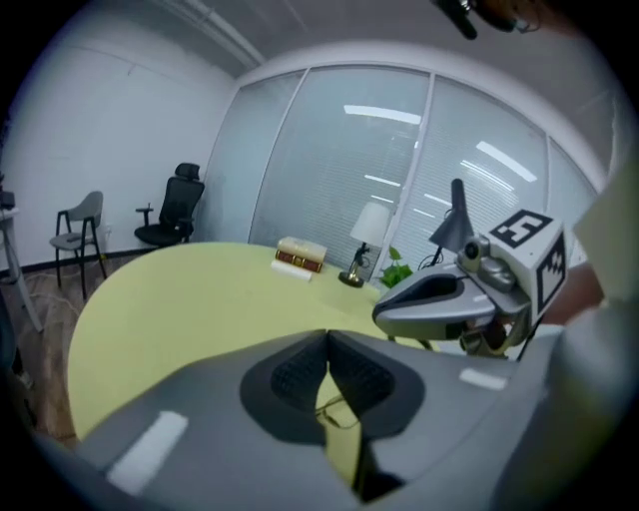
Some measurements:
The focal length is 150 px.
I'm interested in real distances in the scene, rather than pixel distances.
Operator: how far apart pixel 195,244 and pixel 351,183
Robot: 927 mm
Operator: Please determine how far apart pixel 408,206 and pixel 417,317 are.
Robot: 905 mm
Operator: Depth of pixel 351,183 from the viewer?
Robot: 913 mm
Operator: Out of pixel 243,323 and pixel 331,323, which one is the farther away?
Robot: Pixel 331,323
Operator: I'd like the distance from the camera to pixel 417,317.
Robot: 101 mm
